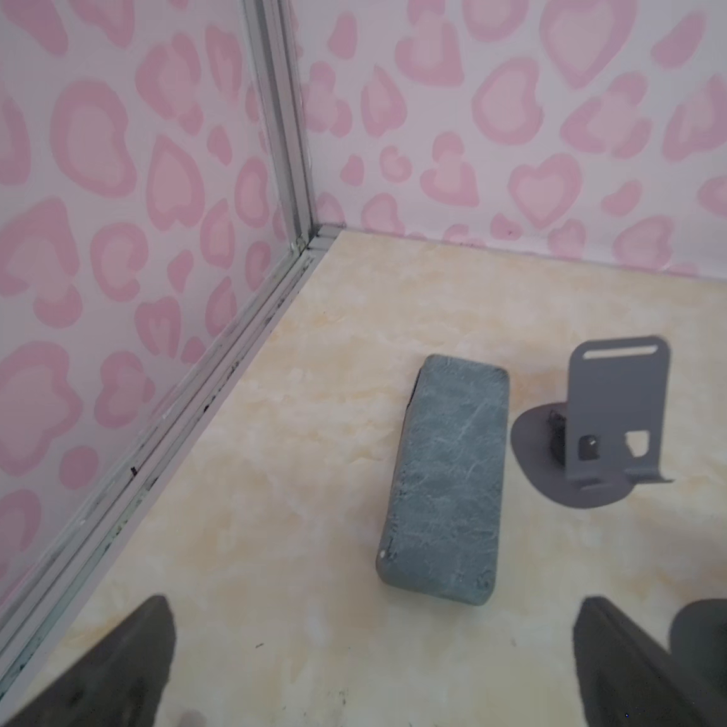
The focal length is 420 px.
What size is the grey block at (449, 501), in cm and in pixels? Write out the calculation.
Actual span ≈ 15.8 cm
Edges: (431, 594), (477, 362)
Span in the image = √((477 − 431)² + (594 − 362)²) = 237 px
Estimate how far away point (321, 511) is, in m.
0.292
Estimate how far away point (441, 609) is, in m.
0.249
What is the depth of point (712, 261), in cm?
45.1
